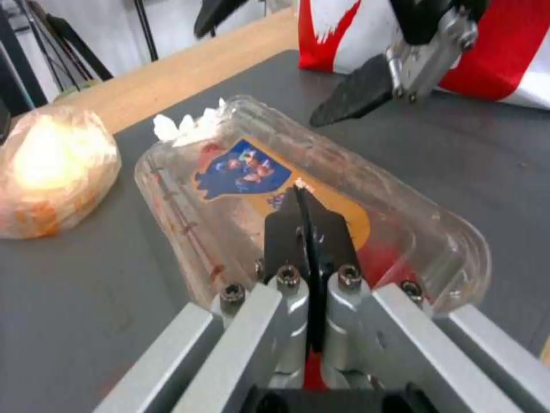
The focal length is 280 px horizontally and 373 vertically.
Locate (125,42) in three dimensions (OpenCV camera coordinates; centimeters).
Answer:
(-139.4, -116.5, 259.7)

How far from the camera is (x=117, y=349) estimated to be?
0.146 meters

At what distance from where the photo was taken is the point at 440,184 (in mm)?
183

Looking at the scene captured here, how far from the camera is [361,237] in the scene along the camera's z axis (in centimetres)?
17.5

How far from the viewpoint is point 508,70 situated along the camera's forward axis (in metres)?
0.215

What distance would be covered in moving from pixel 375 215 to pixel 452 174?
0.187 ft

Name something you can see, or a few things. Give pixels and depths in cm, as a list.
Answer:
- tray (321, 172): 22.8 cm

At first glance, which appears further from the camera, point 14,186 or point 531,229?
point 14,186

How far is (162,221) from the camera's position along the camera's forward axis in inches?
8.34

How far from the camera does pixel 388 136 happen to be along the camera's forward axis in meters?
0.230

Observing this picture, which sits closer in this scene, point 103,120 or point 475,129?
point 475,129

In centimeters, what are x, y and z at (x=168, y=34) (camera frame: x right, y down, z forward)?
(-110.8, -135.9, 289.6)

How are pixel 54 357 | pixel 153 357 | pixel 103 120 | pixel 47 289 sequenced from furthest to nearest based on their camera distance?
pixel 103 120, pixel 47 289, pixel 54 357, pixel 153 357

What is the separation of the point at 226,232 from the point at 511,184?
18.5cm

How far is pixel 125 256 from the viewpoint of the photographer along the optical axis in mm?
191

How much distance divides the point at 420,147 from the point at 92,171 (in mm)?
257

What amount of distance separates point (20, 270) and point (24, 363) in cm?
7.5

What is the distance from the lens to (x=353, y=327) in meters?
0.091
